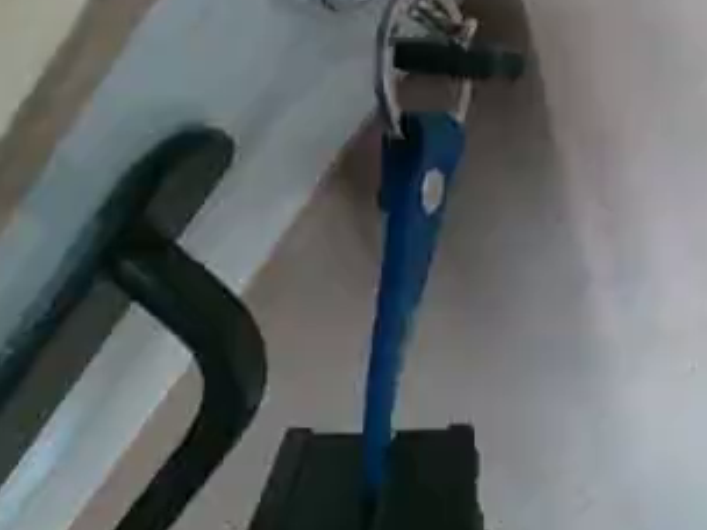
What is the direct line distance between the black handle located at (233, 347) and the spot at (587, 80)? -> 17.7 cm.
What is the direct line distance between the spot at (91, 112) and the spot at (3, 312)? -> 3.6 cm.
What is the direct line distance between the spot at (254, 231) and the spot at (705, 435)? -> 16.0 cm.
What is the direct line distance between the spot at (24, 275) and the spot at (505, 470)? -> 21.3 cm.
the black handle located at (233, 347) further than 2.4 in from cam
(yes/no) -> Yes.
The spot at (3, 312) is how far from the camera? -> 12.8 cm.
